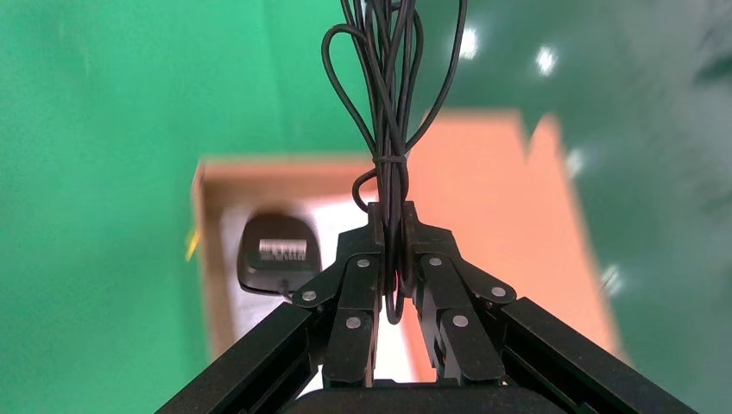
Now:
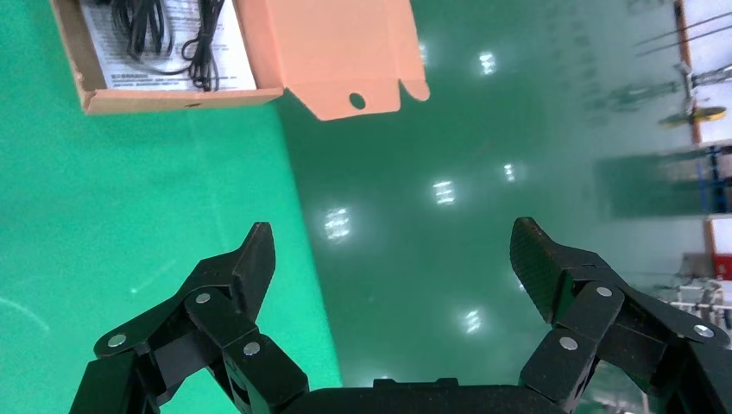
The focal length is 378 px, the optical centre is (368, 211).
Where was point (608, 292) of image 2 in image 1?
on the gripper
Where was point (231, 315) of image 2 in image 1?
on the gripper
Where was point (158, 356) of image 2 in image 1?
on the gripper
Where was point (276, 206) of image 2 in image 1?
out of view
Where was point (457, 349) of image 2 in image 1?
out of view
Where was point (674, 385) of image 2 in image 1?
on the gripper
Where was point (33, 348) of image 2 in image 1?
out of view
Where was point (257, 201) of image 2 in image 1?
out of view
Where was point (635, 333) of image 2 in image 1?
on the gripper
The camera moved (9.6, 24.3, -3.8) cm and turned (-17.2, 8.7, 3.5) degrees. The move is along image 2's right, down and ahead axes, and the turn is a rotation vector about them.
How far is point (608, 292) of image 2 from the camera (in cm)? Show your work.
In image 1: it moves with the camera, so can't triangulate
Depth by eye: about 9.9 cm
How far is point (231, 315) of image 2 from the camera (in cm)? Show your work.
In image 1: it moves with the camera, so can't triangulate
Depth by eye: about 9.4 cm
